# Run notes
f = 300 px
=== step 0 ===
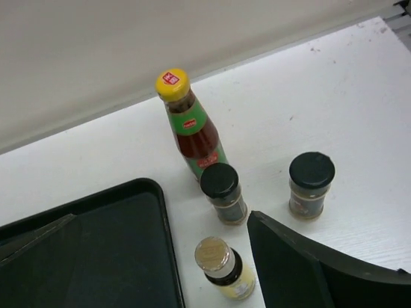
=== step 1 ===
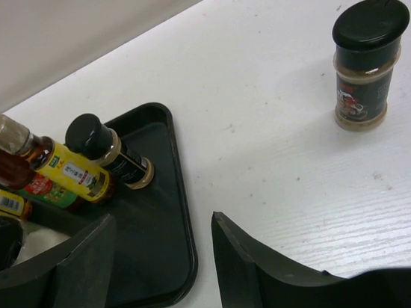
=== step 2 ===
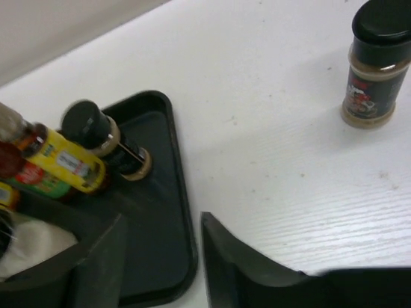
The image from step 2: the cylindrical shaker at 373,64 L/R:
Right
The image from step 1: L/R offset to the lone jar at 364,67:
13.5 cm right
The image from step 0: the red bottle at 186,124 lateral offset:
2.0 cm right
